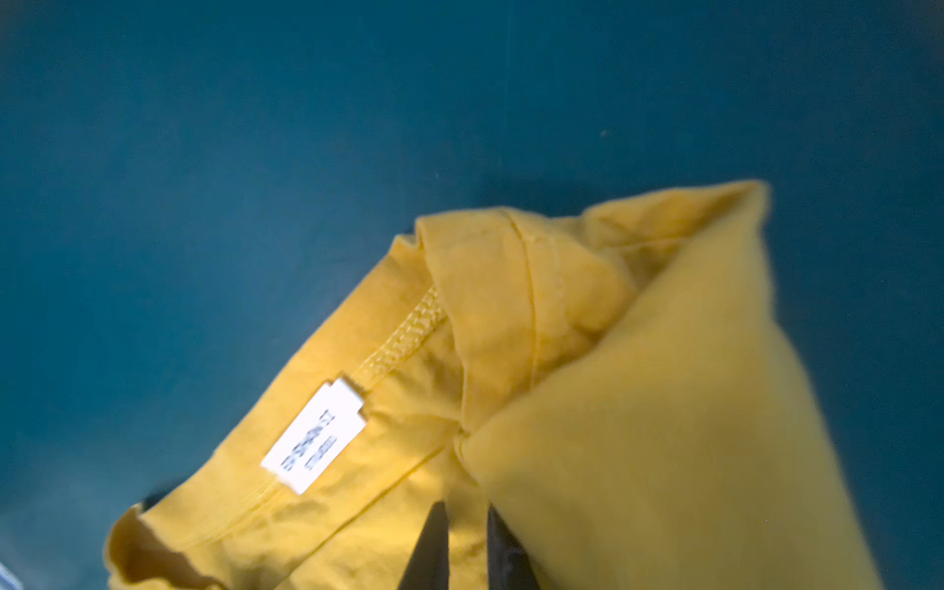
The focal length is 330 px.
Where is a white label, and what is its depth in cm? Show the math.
Location: (326, 427)
Opposite edges: (296, 417), (338, 454)
Size in the image = sqrt((338 - 296)^2 + (454 - 417)^2) = 56 px
True size: about 1.7 cm
Distance from the camera = focal length * true size / size in the image = 330 * 1.7 / 56 = 10.0 cm
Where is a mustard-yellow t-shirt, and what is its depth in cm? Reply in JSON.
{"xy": [568, 361], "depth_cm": 7.9}
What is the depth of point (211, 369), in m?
0.111
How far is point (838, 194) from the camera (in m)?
0.064
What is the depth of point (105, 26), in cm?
8.9
